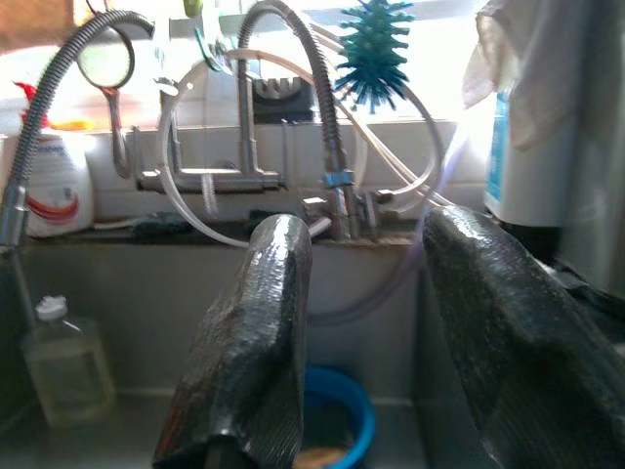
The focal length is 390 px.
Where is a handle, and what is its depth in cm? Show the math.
Location: (120, 156)
Opposite edges: (109, 88), (124, 177)
Size in pixels = sqrt((124 - 109)**2 + (177 - 88)**2) = 90 px
True size ~ 12.0 cm
Depth = focal length * true size / size in pixels = 390 * 12.0 / 90 = 52.0 cm
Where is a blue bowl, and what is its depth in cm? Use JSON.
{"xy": [326, 385], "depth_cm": 47.4}
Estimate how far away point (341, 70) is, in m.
0.319
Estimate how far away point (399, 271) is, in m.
0.455
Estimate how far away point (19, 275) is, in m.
0.513
